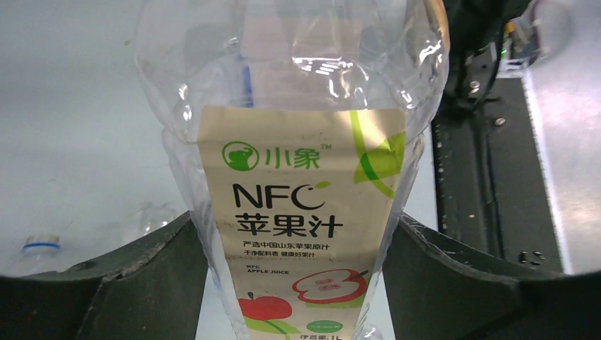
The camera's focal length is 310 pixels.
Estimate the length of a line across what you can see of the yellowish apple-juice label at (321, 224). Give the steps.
Physical size ≈ 5.1 cm
Edge pixels: (216, 223), (385, 225)
Size in pixels = √((385 - 216)² + (225 - 223)²) = 169 px
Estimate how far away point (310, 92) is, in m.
0.070
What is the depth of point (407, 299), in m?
0.104
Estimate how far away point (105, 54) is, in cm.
44.1
